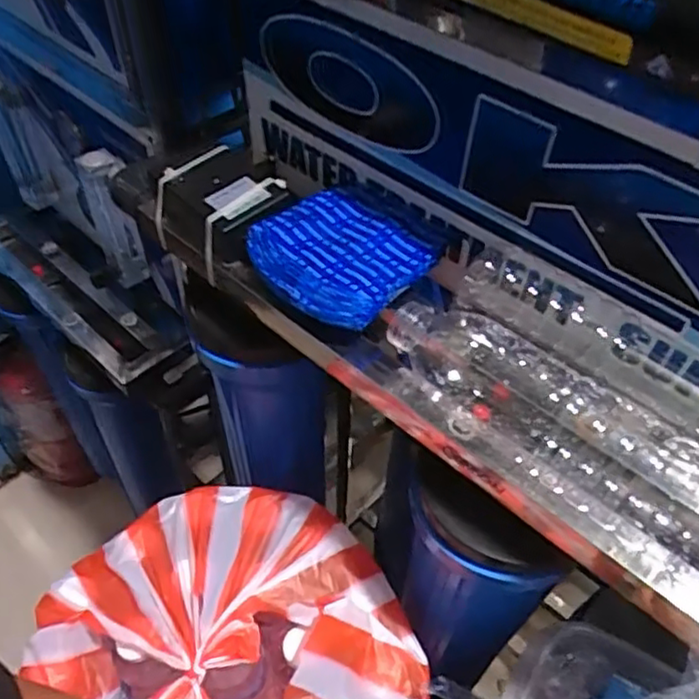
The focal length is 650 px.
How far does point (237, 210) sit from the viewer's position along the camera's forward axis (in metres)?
0.46

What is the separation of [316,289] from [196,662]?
299 mm

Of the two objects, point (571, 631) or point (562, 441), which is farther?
point (571, 631)

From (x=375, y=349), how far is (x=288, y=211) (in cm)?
11.3

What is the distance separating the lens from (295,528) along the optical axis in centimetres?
56.9

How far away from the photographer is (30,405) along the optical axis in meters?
1.25

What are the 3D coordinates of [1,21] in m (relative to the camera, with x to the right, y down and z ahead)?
(-0.435, -0.410, 0.815)

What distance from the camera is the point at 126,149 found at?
0.72 m

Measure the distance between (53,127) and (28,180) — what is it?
0.14 m

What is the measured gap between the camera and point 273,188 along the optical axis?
1.580 feet

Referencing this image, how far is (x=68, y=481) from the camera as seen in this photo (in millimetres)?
1463

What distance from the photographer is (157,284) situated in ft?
2.84

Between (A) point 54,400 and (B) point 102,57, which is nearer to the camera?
(B) point 102,57

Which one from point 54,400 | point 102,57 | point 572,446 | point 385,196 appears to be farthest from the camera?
point 54,400

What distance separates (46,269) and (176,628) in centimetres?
63.9

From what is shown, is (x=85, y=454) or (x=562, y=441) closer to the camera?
(x=562, y=441)

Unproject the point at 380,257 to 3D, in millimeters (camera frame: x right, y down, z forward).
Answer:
(20, -61, 434)

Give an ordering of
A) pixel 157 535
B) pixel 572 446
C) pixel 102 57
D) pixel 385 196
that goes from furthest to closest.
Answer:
pixel 102 57 > pixel 157 535 > pixel 385 196 > pixel 572 446

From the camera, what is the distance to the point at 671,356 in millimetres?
389

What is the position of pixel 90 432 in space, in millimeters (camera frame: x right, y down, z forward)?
(-512, 165, 1290)

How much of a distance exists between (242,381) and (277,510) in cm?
12.8

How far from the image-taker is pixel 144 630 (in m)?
0.52

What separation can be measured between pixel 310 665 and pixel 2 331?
3.018 feet
